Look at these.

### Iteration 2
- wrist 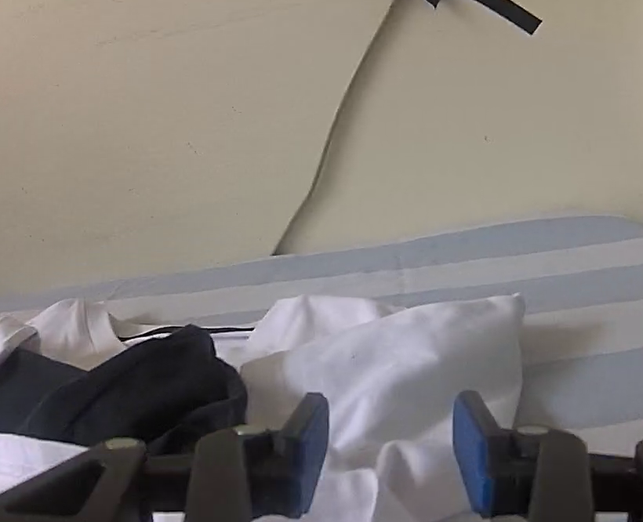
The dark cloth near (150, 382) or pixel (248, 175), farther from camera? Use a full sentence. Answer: Measured from the camera, the farther of the dark cloth near (150, 382) and pixel (248, 175) is pixel (248, 175).
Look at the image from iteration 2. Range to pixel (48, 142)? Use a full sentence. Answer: The picture puts pixel (48, 142) at a depth of 503 millimetres.

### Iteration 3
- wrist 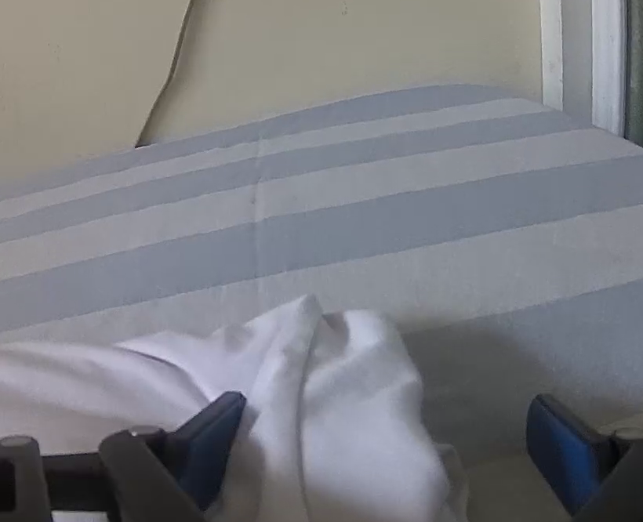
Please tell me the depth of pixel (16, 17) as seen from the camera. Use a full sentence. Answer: Pixel (16, 17) sits 434 millimetres from the camera.
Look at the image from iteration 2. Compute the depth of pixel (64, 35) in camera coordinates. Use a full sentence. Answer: Pixel (64, 35) appears at a camera distance of 468 millimetres.

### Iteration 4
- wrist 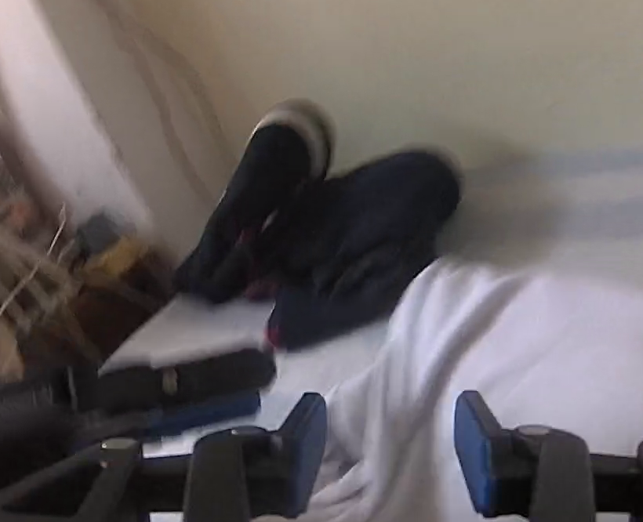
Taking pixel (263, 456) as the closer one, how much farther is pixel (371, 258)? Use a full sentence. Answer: Along the optical axis, pixel (371, 258) is offset behind pixel (263, 456) by 359 millimetres.
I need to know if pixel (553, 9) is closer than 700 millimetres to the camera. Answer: Yes
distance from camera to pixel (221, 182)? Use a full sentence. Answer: In this image, the depth of pixel (221, 182) is roughly 908 millimetres.

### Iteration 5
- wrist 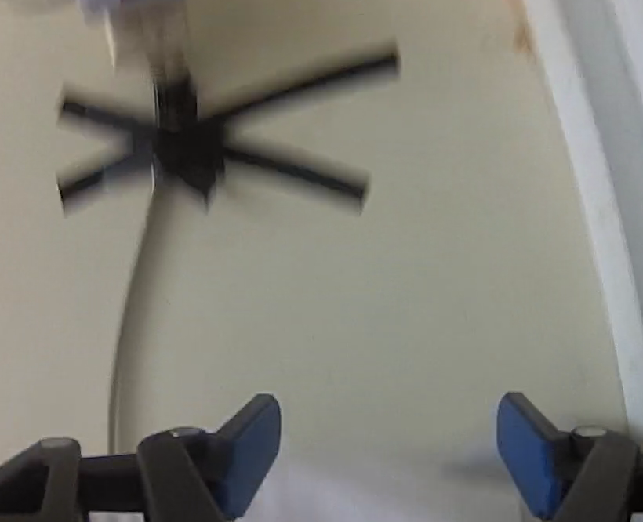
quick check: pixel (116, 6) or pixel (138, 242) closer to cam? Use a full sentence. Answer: Comparing how far pixel (116, 6) and pixel (138, 242) are from the camera, the nearer is pixel (116, 6).
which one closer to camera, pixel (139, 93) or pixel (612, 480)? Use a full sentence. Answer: Pixel (139, 93) and pixel (612, 480) differ in depth, and the closer of them is pixel (612, 480).
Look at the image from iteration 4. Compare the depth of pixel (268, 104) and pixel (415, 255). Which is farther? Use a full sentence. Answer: Checking pixel (268, 104) against pixel (415, 255), the farther from the camera turns out to be pixel (268, 104).
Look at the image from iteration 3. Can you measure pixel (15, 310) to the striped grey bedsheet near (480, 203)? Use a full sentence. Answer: Going straight from pixel (15, 310) to the striped grey bedsheet near (480, 203) covers 231 millimetres.
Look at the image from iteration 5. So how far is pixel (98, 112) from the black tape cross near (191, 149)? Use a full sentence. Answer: The distance separating pixel (98, 112) and the black tape cross near (191, 149) is roughly 56 millimetres.
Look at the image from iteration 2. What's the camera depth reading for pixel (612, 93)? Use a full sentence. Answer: Seen from the camera, pixel (612, 93) lies at a depth of 472 millimetres.
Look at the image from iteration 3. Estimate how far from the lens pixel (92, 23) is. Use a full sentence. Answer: From the lens, pixel (92, 23) is about 451 millimetres away.
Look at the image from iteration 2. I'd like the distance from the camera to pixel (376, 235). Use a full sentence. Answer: Pixel (376, 235) sits 525 millimetres from the camera.
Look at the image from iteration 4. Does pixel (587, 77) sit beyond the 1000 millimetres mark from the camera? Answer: No
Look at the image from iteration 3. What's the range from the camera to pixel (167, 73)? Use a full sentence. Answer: Pixel (167, 73) is at a depth of 484 millimetres.
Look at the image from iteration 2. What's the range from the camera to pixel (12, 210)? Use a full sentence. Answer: Pixel (12, 210) has a depth from the camera of 528 millimetres.
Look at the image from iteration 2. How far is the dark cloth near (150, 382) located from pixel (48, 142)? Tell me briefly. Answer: Straight-line distance, the dark cloth near (150, 382) to pixel (48, 142): 384 millimetres.
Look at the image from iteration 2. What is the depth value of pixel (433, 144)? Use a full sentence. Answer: Pixel (433, 144) sits 496 millimetres from the camera.
